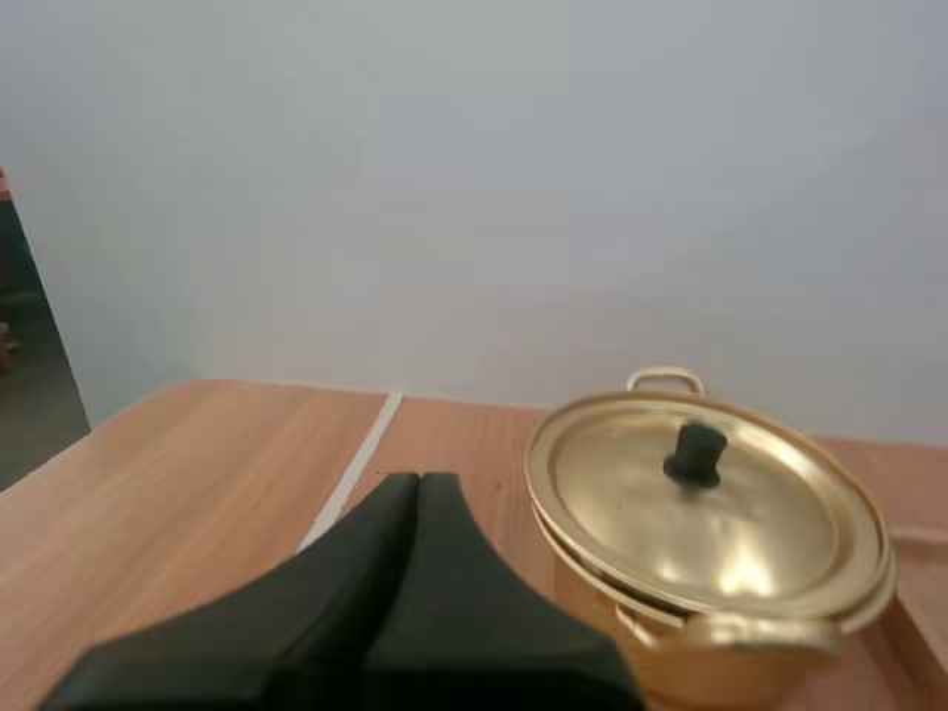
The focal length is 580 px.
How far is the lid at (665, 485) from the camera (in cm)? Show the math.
True span ≈ 16.8 cm
Edges: (546, 419), (864, 597)
Span in pixels = √((864 − 546)² + (597 − 419)²) = 364 px
Depth = focal length × true span ÷ span in pixels = 580 × 16.8 ÷ 364 = 26.8 cm
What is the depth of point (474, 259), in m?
0.465
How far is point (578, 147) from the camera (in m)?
0.417
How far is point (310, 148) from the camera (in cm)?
44.6
